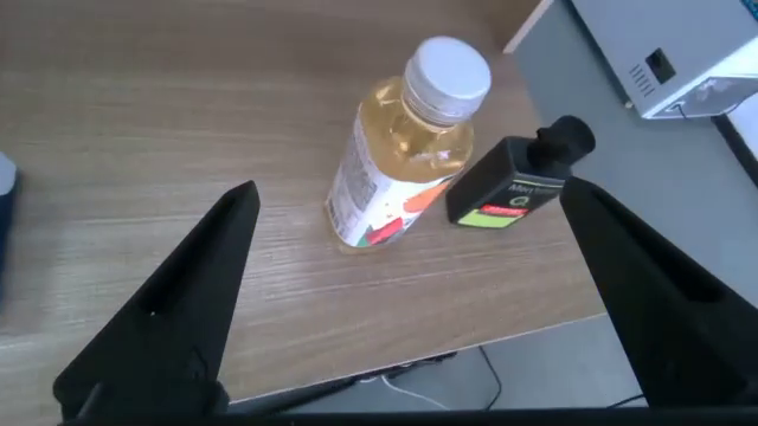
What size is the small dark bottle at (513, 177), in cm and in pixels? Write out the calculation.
Actual size: about 14.4 cm
Edge pixels: (449, 219), (589, 128)
Size in pixels = sqrt((589 - 449)^2 + (219 - 128)^2) = 167 px
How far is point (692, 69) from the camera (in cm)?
145.5
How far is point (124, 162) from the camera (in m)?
0.297
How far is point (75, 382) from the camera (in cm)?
6.2
